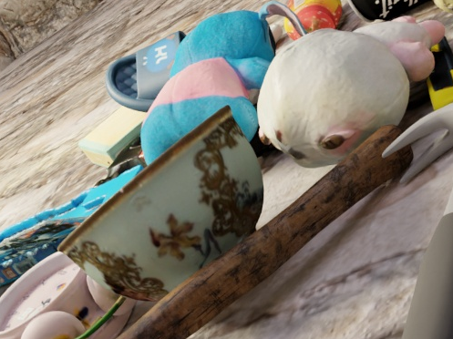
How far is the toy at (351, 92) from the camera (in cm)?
67.2
